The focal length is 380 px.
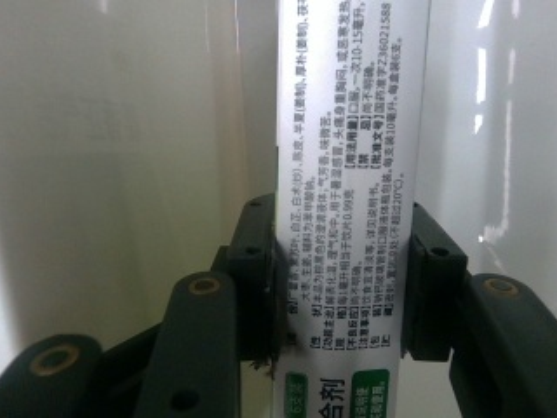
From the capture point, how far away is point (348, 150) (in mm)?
78

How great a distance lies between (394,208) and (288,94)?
0.107ft

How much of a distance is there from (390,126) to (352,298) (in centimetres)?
3.8

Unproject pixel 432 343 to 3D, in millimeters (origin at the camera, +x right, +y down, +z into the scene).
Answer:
(34, 30, 82)

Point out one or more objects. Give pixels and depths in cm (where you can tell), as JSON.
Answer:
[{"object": "bin wall", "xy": [98, 175]}, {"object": "printed box", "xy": [350, 131], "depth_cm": 7.7}]

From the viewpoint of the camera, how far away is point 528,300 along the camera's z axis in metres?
0.069

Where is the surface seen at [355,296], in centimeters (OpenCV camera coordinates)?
(1.7, 1.9, 8.3)

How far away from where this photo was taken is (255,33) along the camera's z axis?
16.0cm

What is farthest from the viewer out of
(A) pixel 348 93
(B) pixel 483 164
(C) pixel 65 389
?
(B) pixel 483 164

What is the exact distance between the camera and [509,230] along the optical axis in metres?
0.166

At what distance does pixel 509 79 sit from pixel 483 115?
0.018 meters

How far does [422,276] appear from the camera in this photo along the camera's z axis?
7.8 centimetres

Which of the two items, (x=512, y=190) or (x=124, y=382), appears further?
(x=512, y=190)

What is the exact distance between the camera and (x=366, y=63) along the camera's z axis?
7.4 cm

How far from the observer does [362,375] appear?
0.282 ft

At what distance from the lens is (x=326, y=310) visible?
8.4 centimetres

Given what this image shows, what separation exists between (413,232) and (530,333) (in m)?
0.031

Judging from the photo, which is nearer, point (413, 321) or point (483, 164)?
point (413, 321)
